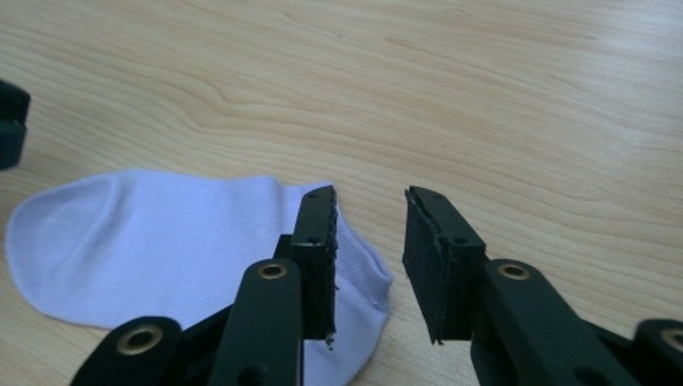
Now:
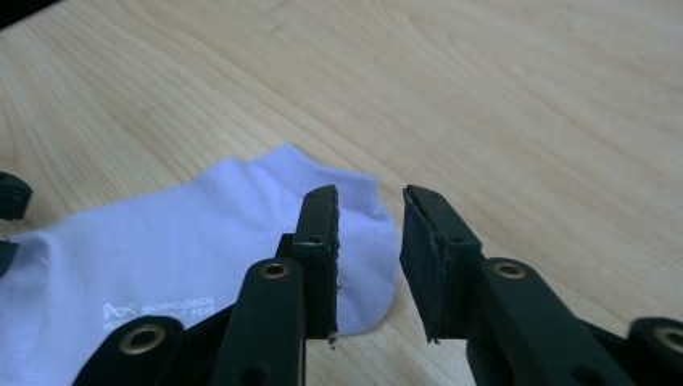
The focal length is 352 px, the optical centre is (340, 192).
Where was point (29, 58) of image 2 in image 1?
out of view
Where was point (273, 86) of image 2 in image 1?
out of view
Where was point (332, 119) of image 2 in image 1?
[42, 29]
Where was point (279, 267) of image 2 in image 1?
on the gripper
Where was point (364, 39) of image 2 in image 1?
out of view
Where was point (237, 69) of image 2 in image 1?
out of view
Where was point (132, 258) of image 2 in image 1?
out of view
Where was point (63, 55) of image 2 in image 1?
out of view
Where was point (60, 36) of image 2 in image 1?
out of view
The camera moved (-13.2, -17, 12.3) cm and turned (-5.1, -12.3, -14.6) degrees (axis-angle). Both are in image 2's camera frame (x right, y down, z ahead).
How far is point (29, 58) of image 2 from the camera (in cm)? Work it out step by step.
In image 1: out of view, so can't triangulate
Estimated depth ≈ 24.2 cm
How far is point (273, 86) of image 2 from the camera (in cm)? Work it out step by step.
In image 1: out of view, so can't triangulate
Estimated depth ≈ 20.7 cm
